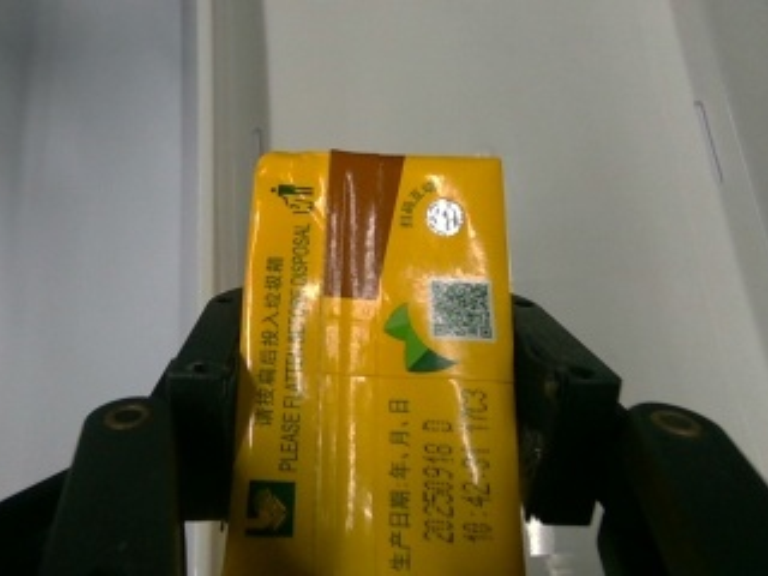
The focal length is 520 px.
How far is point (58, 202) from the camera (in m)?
0.205
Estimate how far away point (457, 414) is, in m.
0.075
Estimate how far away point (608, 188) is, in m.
0.202
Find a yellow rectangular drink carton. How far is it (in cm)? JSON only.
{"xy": [375, 486], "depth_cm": 7.3}
